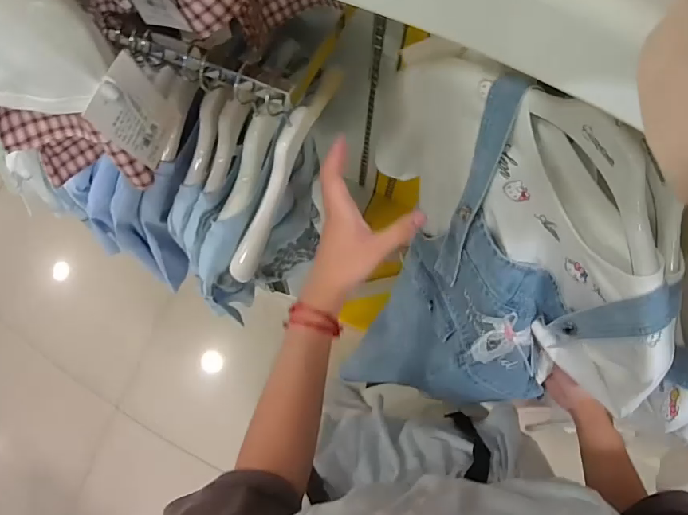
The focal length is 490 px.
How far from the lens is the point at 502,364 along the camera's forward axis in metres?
0.507

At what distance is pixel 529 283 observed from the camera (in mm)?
441

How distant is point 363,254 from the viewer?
1.365ft

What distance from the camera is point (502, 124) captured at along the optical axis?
0.363 metres

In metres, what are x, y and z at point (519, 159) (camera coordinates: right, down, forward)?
(0.143, -0.078, 0.374)

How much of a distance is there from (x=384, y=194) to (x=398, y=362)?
664mm

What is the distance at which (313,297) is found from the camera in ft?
1.362

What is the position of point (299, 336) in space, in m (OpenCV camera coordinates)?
(-0.038, 0.068, 0.418)

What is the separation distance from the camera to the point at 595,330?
0.384 meters

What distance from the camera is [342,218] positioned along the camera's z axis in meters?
0.422

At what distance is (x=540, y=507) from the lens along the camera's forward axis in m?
0.272

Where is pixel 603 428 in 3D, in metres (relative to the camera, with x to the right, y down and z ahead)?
(0.265, 0.183, 0.435)

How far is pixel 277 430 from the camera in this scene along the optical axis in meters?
0.397
